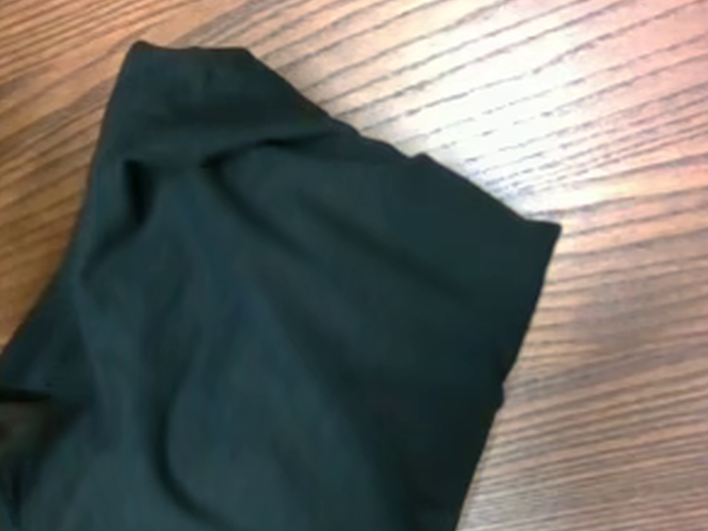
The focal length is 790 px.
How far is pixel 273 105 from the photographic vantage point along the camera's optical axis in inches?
13.31

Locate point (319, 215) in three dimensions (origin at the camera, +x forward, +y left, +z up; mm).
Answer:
(333, 15, 21)

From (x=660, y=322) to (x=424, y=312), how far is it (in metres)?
0.09

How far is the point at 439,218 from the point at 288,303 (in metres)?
0.07

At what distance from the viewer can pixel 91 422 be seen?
0.35 meters

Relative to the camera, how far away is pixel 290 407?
333mm

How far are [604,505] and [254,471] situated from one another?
143 millimetres

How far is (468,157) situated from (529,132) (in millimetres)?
25

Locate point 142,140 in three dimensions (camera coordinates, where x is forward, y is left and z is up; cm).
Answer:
(33.7, 9.2, 5.5)

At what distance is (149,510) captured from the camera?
1.125 feet

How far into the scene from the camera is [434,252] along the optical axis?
329 millimetres

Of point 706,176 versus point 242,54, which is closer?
point 706,176

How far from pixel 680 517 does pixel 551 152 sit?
0.499 ft

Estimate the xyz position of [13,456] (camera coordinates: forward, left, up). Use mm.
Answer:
(353, 161, -91)

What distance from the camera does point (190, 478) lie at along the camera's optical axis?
13.52 inches

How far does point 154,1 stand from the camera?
1.184ft

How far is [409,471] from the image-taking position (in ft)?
1.10

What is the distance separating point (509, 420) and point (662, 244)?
91 millimetres

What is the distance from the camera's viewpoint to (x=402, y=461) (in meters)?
0.34
